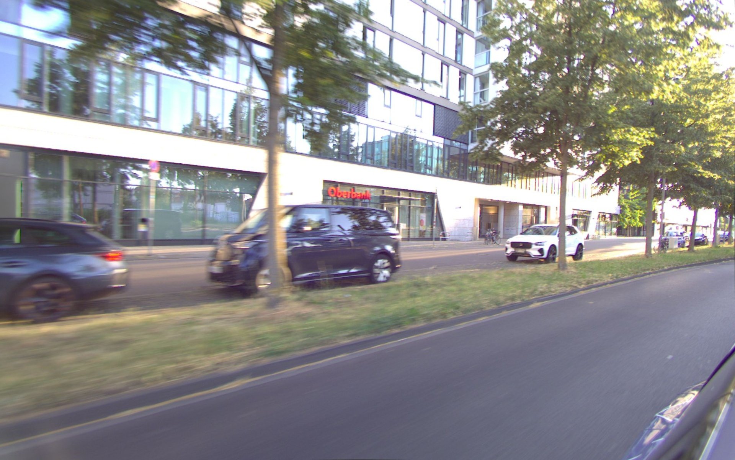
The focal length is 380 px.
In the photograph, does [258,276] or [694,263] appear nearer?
[258,276]

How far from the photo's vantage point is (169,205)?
17.0 metres

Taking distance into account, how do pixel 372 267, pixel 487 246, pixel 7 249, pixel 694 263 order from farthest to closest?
pixel 487 246, pixel 694 263, pixel 372 267, pixel 7 249

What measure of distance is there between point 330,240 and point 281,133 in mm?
3208

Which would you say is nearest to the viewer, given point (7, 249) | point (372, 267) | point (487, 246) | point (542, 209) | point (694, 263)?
point (7, 249)

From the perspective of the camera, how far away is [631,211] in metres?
55.8

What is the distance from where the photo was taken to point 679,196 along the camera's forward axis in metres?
23.2

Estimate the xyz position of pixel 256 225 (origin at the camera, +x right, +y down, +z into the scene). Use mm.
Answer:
(-2520, -3, 9041)

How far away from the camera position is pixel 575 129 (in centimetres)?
1130

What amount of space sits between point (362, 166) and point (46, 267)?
62.5 feet

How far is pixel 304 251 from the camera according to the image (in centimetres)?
788

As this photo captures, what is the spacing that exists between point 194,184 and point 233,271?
39.5 ft

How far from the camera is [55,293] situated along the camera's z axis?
5510mm

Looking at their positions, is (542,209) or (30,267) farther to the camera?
(542,209)

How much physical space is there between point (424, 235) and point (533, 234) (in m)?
16.6

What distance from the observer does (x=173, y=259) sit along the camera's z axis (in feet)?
40.4

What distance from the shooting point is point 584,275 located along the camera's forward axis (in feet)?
34.3

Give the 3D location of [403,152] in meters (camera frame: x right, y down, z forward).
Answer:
(3.15, -5.45, 29.40)

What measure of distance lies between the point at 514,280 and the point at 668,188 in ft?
65.6

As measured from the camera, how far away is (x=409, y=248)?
66.8ft

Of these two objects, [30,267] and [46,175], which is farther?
[46,175]

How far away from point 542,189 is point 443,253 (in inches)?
1050

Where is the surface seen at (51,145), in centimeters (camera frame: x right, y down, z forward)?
(-1136, -280, 1389)
